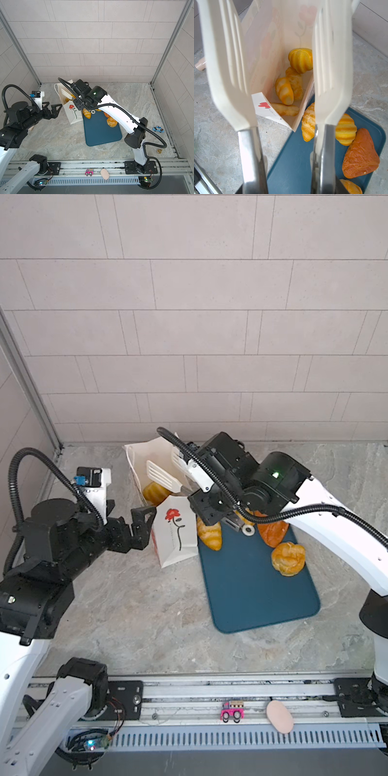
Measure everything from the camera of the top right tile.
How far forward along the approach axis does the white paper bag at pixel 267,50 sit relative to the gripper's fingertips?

19.1 centimeters

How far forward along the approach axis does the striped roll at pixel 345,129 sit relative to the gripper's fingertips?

19.0 centimeters

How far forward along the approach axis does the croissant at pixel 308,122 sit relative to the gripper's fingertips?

21.0 centimeters

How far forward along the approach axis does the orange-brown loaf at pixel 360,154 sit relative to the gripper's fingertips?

15.3 centimeters

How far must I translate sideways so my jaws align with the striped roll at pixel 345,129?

16.7 centimeters right

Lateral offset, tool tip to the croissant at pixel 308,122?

5.9 centimeters right

